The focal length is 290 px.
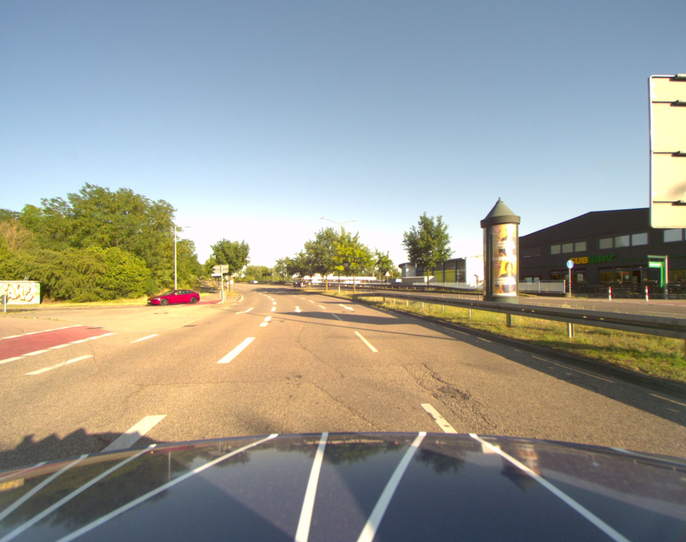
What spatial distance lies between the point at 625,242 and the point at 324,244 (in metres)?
32.5

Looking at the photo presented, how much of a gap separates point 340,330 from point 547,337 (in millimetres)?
6074

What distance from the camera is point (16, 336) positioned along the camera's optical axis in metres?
9.30

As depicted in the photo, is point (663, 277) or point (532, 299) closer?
point (532, 299)

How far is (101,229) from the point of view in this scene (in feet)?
111

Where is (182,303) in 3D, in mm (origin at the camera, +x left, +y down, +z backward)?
(15148, 3032, -25969)

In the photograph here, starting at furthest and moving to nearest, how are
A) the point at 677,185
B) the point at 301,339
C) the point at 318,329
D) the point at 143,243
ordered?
1. the point at 143,243
2. the point at 318,329
3. the point at 301,339
4. the point at 677,185

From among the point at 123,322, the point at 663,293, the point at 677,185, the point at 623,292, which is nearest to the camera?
the point at 677,185

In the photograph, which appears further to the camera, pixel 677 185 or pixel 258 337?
pixel 258 337

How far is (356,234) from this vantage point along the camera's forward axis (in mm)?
34526

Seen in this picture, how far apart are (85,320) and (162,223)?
30.7m

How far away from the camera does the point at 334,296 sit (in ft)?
103

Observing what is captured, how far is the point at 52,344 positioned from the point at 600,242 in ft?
135

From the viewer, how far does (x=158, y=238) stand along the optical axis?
3396 cm

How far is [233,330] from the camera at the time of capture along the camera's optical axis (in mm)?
10979

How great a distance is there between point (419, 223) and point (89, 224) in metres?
43.1

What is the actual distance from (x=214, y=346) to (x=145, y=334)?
13.4 feet

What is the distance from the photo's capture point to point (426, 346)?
7556 mm

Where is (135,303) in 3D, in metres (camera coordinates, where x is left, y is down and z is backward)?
(20.42, 3.17, -26.86)

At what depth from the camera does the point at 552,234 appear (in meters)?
34.4

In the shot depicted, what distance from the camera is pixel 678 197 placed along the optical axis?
20.2 ft

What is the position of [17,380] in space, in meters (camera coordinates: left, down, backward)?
(6.24, 2.08, -5.00)
